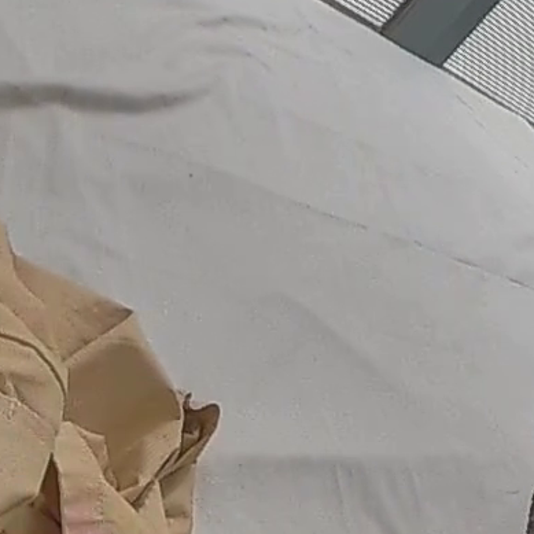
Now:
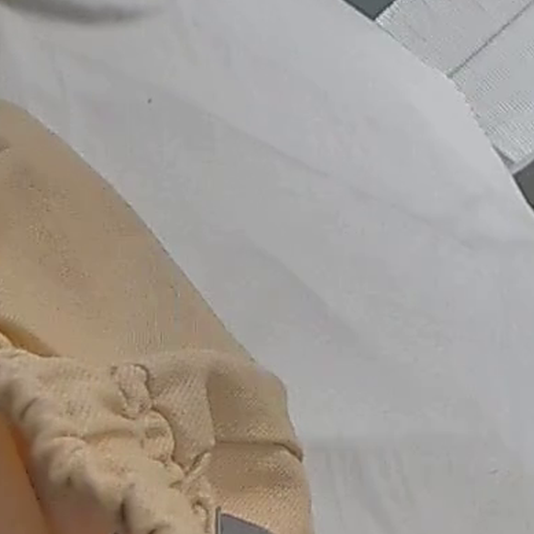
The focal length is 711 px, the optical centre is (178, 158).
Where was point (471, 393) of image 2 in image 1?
[499, 422]
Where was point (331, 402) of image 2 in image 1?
[343, 428]
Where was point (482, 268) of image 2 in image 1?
[532, 304]
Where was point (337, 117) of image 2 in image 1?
[383, 171]
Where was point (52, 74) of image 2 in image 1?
[103, 161]
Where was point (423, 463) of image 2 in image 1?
[435, 483]
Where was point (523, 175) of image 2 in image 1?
out of view
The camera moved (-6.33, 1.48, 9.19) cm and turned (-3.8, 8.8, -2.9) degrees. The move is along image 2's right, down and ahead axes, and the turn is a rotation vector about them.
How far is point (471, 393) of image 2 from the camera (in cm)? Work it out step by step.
In image 1: (499, 422)
Lens distortion: too large to triangulate
Depth ≈ 58.8 cm
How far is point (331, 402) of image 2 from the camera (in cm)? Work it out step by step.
In image 1: (343, 428)
Lens distortion: too large to triangulate
Depth ≈ 43.5 cm
